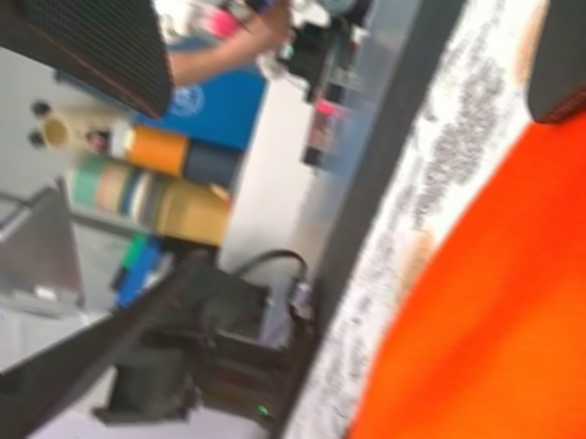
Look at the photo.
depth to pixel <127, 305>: 22 cm
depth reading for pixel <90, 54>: 10 cm
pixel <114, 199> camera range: 295 cm
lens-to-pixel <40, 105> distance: 280 cm
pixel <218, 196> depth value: 296 cm
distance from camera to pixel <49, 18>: 9 cm
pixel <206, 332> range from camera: 51 cm
